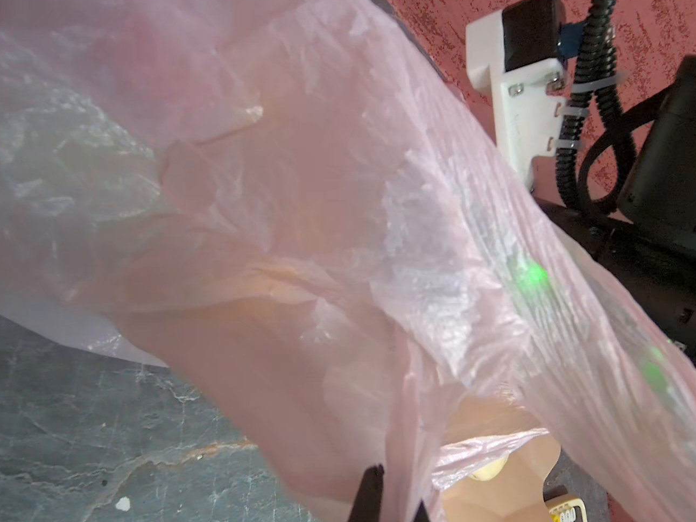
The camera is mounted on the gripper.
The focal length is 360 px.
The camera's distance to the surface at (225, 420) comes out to 23.4 cm.
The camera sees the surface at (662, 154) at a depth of 13.2 cm.
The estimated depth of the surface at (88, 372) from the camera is 19.9 cm.
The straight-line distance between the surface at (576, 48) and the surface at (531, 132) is 3.9 cm.
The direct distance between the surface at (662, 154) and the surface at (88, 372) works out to 28.0 cm.
